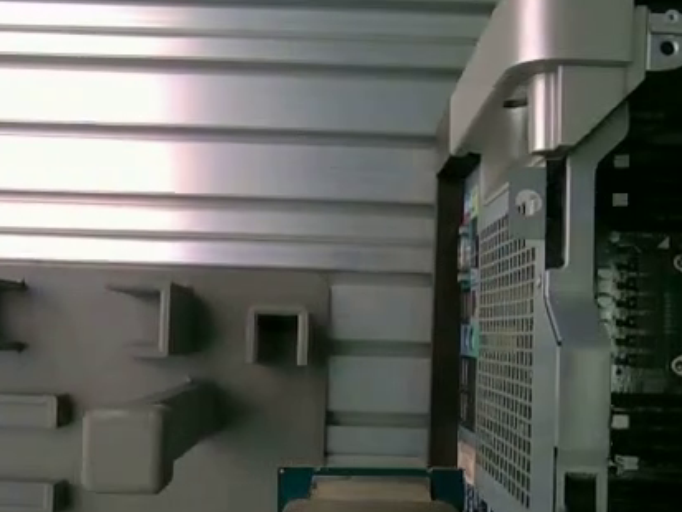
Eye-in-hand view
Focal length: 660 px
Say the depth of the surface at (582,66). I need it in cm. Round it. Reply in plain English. Roughly 21 centimetres from the viewpoint.
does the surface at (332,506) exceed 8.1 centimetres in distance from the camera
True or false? true
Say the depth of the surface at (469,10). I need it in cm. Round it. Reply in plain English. About 39 centimetres.
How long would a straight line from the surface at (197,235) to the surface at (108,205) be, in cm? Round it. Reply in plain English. The distance is about 5 centimetres.
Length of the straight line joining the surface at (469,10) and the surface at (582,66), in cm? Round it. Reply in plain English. Around 20 centimetres.
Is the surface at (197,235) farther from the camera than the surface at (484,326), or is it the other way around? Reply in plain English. The surface at (197,235).
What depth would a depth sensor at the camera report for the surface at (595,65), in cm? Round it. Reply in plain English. Roughly 21 centimetres from the viewpoint.
